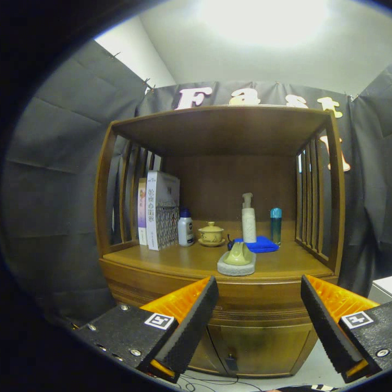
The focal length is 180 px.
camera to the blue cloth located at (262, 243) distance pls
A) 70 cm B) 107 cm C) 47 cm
C) 47 cm
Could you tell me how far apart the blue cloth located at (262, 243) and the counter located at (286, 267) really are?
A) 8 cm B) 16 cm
B) 16 cm
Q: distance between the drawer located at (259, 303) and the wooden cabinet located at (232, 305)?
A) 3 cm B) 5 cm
B) 5 cm
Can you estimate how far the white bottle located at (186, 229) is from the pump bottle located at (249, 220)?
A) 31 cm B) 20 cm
B) 20 cm
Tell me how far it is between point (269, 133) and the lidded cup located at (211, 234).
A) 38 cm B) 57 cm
A) 38 cm
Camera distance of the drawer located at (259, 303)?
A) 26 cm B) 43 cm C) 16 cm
A) 26 cm
